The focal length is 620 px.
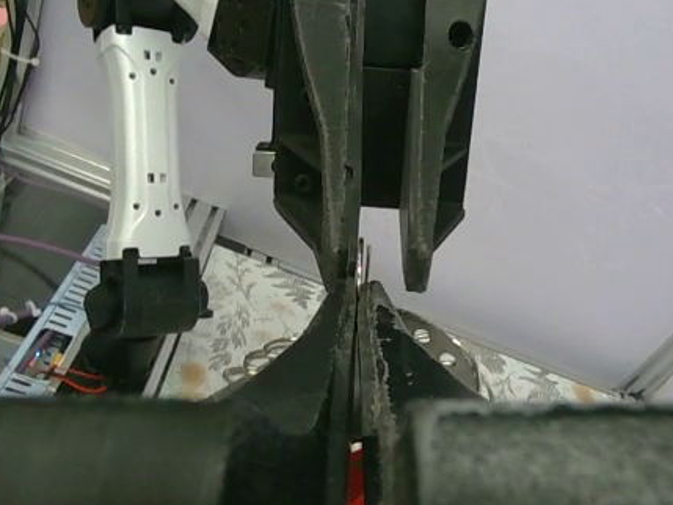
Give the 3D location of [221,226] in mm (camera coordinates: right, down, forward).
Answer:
(-161, -37, 877)

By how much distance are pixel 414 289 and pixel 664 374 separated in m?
0.97

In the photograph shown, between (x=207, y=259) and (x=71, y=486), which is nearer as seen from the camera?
(x=71, y=486)

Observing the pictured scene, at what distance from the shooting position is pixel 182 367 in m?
0.64

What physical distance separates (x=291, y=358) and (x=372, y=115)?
12.8 centimetres

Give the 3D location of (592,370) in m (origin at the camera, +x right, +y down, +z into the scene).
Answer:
(0.421, 0.195, 1.001)

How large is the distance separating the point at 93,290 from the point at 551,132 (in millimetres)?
561

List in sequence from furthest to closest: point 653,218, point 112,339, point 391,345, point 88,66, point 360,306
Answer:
point 653,218, point 88,66, point 112,339, point 360,306, point 391,345

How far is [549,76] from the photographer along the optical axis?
716mm

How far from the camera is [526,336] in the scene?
96.7 cm

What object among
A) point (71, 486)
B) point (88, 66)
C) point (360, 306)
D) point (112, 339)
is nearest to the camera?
point (71, 486)

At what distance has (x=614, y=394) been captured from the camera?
95.7cm

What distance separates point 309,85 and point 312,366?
101 millimetres

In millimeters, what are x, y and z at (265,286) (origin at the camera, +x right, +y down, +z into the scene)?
(-89, 42, 788)

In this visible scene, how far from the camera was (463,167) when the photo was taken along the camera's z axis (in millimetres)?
214

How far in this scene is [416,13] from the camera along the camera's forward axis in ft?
0.62

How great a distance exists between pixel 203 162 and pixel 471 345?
457 mm

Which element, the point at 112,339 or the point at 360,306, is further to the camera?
the point at 112,339

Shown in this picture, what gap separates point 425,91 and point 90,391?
490 mm

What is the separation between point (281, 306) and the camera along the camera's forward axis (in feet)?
2.53

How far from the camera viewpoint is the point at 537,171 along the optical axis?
2.606 feet

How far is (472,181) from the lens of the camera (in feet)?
2.66

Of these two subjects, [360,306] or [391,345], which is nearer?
[391,345]
